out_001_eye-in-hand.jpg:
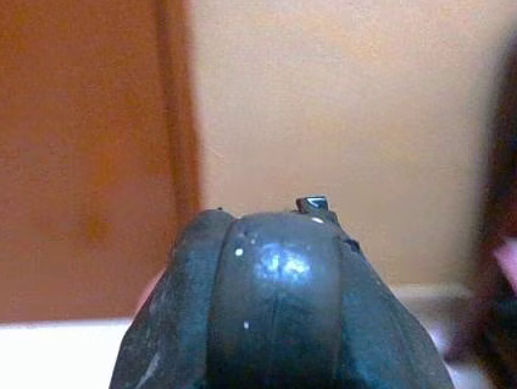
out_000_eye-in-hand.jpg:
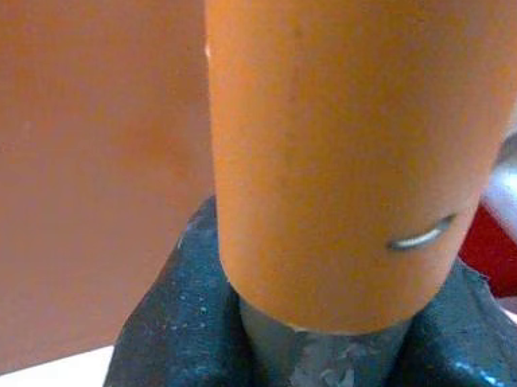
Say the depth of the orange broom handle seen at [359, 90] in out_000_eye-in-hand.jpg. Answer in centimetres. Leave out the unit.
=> 5.0
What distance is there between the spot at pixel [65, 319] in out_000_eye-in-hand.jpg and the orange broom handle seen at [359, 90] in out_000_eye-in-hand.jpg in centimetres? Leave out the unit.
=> 90.4
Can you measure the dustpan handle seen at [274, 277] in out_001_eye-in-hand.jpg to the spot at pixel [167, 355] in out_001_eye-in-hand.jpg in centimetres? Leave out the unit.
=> 1.6
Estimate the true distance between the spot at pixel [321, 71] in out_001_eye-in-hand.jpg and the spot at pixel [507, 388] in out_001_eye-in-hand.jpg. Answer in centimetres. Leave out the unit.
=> 63.2
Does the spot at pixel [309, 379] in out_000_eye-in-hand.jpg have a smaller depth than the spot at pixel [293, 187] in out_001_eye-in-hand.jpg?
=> yes
